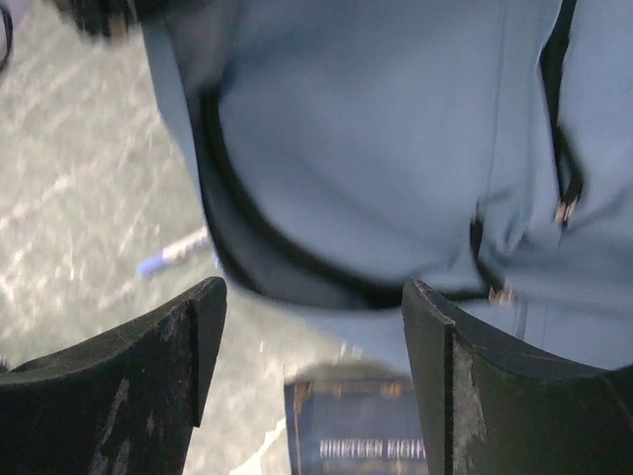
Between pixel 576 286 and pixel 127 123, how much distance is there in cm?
39.1

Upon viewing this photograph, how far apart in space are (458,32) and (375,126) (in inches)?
3.32

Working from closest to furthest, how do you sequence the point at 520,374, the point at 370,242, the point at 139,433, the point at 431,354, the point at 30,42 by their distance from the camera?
the point at 520,374
the point at 139,433
the point at 431,354
the point at 370,242
the point at 30,42

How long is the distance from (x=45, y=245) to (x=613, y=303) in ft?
1.556

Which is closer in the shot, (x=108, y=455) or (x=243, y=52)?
(x=108, y=455)

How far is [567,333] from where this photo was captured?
229 millimetres

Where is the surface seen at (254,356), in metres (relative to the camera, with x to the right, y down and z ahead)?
(-0.048, 0.092, 0.334)

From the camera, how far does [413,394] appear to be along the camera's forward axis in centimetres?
27.0

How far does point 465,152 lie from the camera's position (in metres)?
0.272

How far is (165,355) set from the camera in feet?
0.332

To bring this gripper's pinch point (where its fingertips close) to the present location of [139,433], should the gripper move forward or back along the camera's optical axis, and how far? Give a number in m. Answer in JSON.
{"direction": "back", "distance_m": 0.062}

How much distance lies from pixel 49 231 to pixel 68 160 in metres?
0.072

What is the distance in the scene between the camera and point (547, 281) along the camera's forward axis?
0.230 meters

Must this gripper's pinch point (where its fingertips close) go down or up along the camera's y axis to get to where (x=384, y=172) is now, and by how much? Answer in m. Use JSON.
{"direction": "up", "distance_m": 0.060}

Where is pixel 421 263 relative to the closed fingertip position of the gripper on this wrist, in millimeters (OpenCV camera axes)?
(66, -2, 113)

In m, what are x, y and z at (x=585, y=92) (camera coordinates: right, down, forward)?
(0.137, -0.074, 0.213)

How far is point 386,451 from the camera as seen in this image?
271 mm

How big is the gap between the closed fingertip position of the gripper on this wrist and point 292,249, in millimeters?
112

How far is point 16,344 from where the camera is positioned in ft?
1.410

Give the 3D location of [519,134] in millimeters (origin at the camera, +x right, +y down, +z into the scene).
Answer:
(114, -58, 235)

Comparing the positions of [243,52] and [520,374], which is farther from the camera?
[243,52]

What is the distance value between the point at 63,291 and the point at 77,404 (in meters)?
0.404

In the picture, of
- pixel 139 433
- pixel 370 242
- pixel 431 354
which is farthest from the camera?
pixel 370 242

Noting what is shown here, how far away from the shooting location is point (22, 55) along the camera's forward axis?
475 millimetres

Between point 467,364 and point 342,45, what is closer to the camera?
point 467,364

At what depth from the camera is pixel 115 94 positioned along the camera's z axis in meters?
0.418

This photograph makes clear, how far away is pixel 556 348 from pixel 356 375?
4.83 inches
